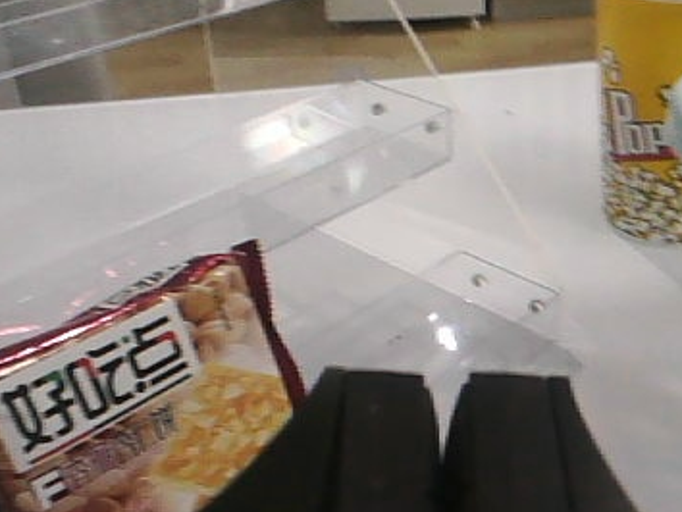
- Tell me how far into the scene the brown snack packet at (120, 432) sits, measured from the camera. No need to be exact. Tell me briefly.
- 38 centimetres, roughly.
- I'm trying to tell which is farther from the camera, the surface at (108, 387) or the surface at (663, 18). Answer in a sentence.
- It would be the surface at (663, 18).
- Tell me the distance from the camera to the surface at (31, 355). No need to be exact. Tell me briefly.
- About 37 centimetres from the camera.
